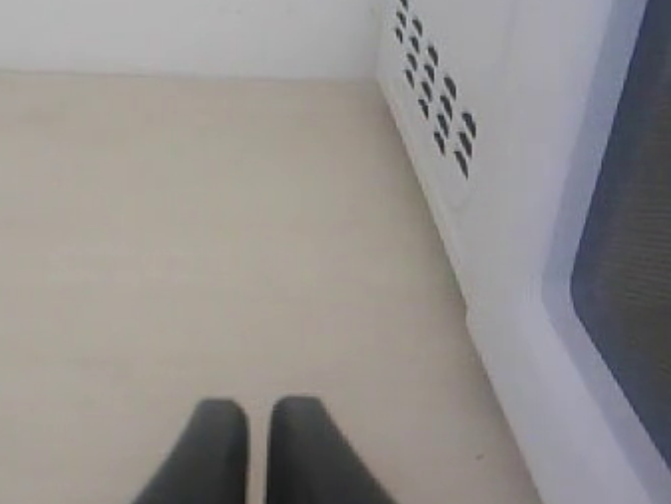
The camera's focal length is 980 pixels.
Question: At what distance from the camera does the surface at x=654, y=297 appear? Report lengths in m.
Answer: ~0.288 m

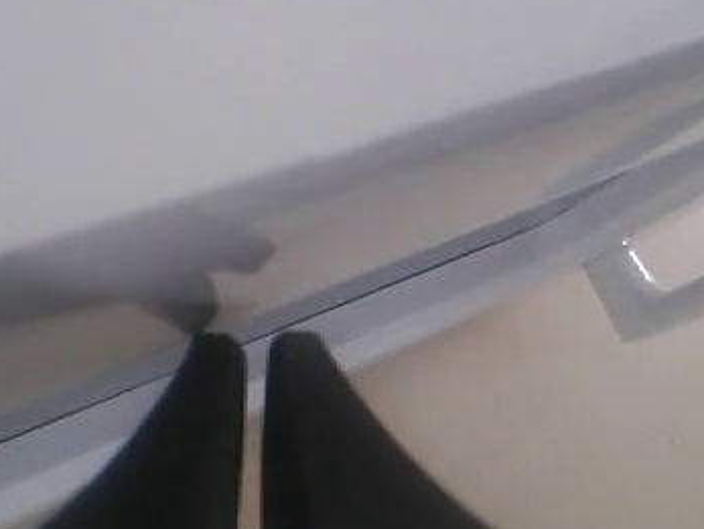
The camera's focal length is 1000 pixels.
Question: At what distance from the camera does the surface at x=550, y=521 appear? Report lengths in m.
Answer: ~0.378 m

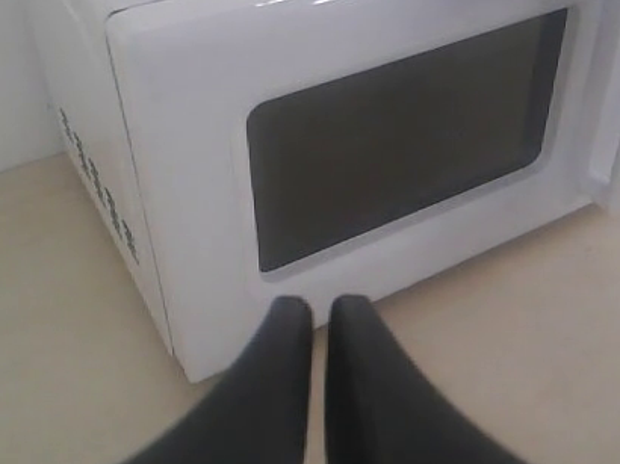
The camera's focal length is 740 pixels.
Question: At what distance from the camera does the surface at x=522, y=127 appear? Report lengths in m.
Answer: ~0.477 m

